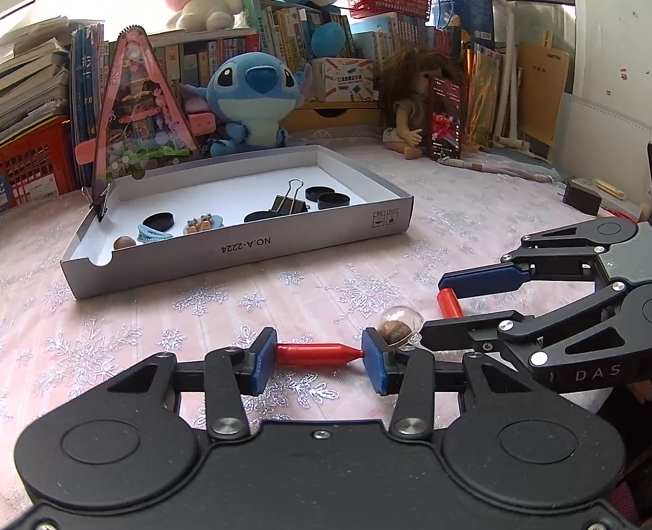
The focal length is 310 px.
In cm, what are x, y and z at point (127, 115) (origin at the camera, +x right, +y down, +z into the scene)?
(-28.0, -21.0, 33.8)

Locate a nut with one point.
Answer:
(125, 243)

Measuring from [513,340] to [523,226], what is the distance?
0.858 ft

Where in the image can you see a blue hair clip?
(154, 233)

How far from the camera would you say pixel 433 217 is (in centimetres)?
32.1

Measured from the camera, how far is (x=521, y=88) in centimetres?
65.8

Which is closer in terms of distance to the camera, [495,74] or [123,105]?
[123,105]

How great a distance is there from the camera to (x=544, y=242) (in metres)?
0.170

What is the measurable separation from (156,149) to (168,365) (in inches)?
15.88

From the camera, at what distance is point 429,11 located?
56.3 cm

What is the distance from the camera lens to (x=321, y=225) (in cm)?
24.4

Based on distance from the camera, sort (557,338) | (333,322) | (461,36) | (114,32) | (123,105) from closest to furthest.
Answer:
(557,338) < (333,322) < (123,105) < (114,32) < (461,36)

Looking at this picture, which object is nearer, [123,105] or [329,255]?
[329,255]

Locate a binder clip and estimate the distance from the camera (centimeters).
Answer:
(288, 201), 30.1 centimeters

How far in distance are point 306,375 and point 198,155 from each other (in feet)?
1.240

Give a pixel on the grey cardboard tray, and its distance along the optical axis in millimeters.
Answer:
[240, 251], 225 millimeters

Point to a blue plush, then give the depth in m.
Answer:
(250,100), 0.397 m

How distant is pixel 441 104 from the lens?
1.651 feet

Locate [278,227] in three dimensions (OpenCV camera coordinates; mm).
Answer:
(-35, -28, 228)

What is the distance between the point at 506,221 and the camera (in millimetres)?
323

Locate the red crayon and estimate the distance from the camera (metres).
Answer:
(319, 354), 0.150 metres

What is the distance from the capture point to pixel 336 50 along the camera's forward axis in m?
0.526

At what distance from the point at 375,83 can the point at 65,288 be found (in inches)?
25.72
